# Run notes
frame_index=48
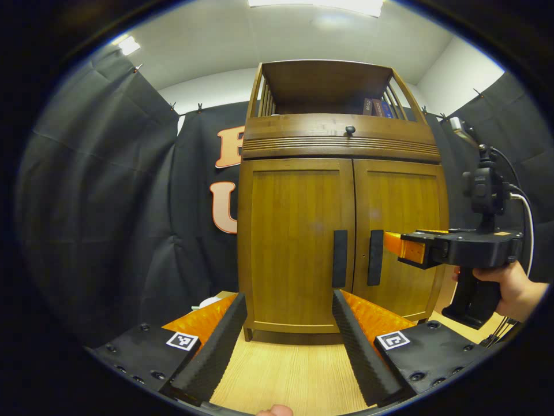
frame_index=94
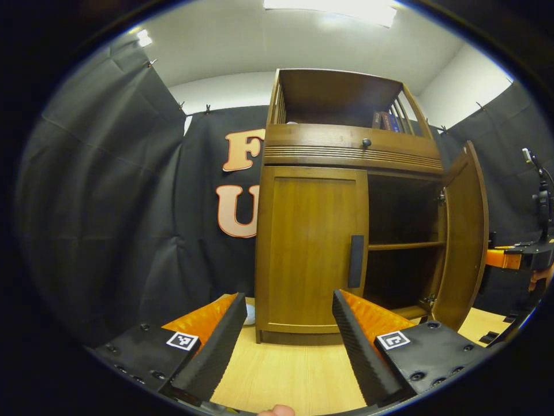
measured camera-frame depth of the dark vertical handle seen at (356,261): 392 millimeters
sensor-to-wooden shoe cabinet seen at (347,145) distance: 470 millimeters
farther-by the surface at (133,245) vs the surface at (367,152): 236 millimeters
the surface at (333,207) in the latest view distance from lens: 455 millimeters
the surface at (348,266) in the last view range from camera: 429 millimeters
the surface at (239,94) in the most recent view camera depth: 1230 millimeters
